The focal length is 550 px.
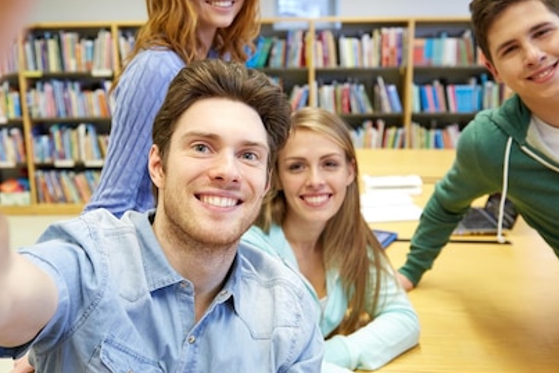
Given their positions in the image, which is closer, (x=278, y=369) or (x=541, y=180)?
(x=278, y=369)

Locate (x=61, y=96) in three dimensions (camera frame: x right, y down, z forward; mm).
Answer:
(-1873, -776, 4639)

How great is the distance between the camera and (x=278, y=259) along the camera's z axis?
1.10 meters

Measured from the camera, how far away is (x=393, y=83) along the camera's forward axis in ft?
15.8

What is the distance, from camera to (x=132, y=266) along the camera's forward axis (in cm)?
85

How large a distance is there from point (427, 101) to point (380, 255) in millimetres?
3492

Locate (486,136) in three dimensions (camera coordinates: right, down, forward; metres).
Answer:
(0.54, -0.13, 1.47)

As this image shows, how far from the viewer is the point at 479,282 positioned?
5.38 ft

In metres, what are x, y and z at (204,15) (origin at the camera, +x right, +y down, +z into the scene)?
(-0.18, -0.40, 1.29)

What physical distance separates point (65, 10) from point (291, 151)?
4200mm

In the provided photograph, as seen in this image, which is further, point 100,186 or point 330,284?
point 330,284

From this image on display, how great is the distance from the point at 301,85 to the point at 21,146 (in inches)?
98.7

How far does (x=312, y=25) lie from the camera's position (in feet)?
14.6

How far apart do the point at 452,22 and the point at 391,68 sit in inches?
24.9

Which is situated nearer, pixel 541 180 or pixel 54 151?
pixel 541 180

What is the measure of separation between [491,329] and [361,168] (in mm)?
1686

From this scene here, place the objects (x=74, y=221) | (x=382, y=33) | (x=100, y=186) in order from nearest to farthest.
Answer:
1. (x=74, y=221)
2. (x=100, y=186)
3. (x=382, y=33)

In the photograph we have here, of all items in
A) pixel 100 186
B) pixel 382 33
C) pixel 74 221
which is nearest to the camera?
pixel 74 221

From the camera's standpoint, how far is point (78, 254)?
0.77 metres

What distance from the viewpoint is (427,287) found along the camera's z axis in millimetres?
1616

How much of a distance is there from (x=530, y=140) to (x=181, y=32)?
2.94ft

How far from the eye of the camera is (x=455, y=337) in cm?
133

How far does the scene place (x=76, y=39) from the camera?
4.56 m
